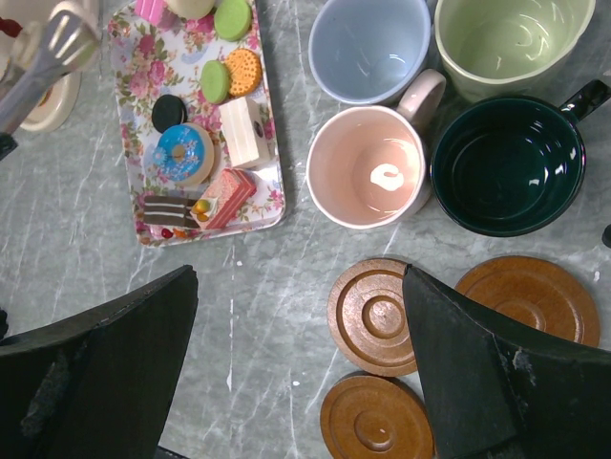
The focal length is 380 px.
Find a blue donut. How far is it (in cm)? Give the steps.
Position in the image: (179, 136)
Endpoints: (161, 171), (198, 134)
Size in pixels = sqrt((198 - 161)^2 + (171 - 134)^2) = 52 px
Actual size: about 5.9 cm
Distance = focal length * actual size / size in pixels = 380 * 5.9 / 52 = 43.1 cm
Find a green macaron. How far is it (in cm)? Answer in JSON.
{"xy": [227, 16], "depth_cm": 39.9}
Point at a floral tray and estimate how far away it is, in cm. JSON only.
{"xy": [156, 61], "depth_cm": 45.4}
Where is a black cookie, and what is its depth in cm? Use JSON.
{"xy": [168, 109], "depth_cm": 43.1}
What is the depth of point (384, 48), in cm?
30.7
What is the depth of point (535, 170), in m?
0.290
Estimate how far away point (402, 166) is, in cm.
33.7
